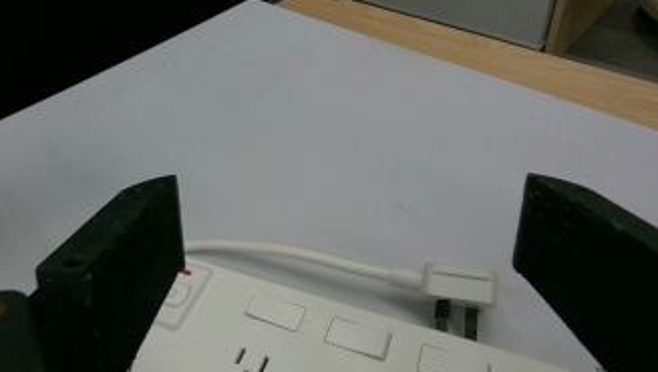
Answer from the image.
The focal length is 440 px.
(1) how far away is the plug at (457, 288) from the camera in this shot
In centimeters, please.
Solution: It's roughly 21.5 centimeters from the lens.
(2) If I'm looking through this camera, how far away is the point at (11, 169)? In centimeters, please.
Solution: Depth: 36.8 centimeters.
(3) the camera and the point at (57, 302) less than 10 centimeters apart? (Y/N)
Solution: Y
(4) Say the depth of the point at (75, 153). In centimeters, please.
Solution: Its depth is about 37.4 centimeters.
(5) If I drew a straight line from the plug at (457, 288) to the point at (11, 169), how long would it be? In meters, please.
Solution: About 0.377 meters apart.
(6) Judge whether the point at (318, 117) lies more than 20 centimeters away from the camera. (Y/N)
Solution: Y
